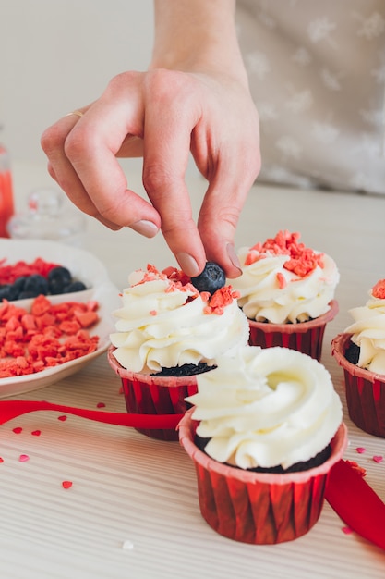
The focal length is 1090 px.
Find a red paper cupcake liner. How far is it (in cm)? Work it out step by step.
Location: (258, 494)
Endpoints: (198, 485), (322, 503)
Apparent size = sqrt((322 - 198)^2 + (503 - 485)^2) = 125 px
True size ≈ 5.1 cm
Depth = focal length * true size / apparent size = 1090 * 5.1 / 125 = 44.5 cm
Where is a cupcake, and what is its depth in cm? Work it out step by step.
Location: (263, 442)
Endpoints: (254, 542), (272, 348)
Apparent size = sqrt((272 - 254)^2 + (542 - 348)^2) = 195 px
True size ≈ 7.9 cm
Depth = focal length * true size / apparent size = 1090 * 7.9 / 195 = 44.2 cm
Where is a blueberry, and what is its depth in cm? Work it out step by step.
Location: (210, 278)
Endpoints: (196, 287), (222, 270)
Apparent size = sqrt((222 - 196)^2 + (287 - 270)^2) = 31 px
True size ≈ 1.6 cm
Depth = focal length * true size / apparent size = 1090 * 1.6 / 31 = 56.3 cm
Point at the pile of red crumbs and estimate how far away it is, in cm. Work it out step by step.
Location: (287, 248)
Endpoints: (250, 247), (322, 261)
Apparent size = sqrt((322 - 250)^2 + (261 - 247)^2) = 73 px
True size ≈ 4.1 cm
Depth = focal length * true size / apparent size = 1090 * 4.1 / 73 = 61.2 cm
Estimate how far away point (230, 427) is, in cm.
44.2
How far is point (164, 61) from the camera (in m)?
0.650
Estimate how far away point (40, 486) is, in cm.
48.8
